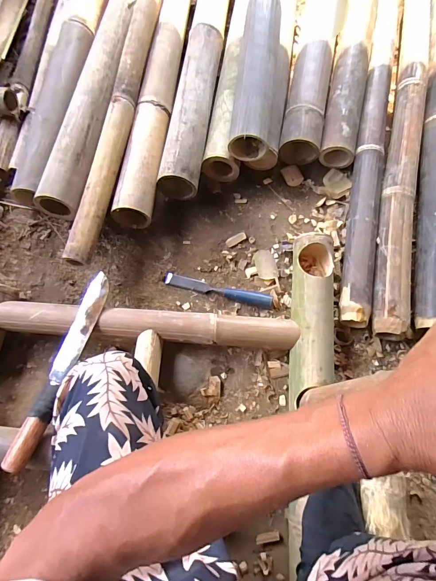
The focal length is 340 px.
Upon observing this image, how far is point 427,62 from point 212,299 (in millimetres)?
757

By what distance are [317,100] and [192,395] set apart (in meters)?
0.68

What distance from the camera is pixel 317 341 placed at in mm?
594

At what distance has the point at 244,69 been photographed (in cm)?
71.7

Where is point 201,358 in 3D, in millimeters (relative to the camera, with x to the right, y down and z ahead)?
(-32, 134, 665)

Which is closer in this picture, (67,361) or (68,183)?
(67,361)

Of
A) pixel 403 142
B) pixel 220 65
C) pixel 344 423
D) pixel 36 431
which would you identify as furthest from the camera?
pixel 220 65

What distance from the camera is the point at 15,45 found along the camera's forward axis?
879 mm

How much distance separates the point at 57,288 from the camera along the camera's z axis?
723 millimetres

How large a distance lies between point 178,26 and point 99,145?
1.314 feet

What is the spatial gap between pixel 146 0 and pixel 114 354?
2.647 ft

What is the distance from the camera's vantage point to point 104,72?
73.9 centimetres

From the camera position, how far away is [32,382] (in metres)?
0.65

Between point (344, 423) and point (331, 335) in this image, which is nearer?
point (344, 423)

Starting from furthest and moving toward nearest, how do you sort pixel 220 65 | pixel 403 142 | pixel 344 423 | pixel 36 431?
pixel 220 65 → pixel 403 142 → pixel 36 431 → pixel 344 423

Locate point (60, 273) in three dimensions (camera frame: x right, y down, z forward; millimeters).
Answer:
(-339, -36, 733)

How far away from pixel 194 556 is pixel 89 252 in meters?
0.50

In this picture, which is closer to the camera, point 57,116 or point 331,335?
point 331,335

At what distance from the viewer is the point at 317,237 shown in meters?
0.65

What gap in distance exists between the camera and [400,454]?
0.17m

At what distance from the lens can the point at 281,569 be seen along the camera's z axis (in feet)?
1.83

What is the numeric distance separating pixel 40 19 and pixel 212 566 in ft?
4.08

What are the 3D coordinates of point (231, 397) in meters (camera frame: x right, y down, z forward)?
(0.025, 0.202, 0.642)
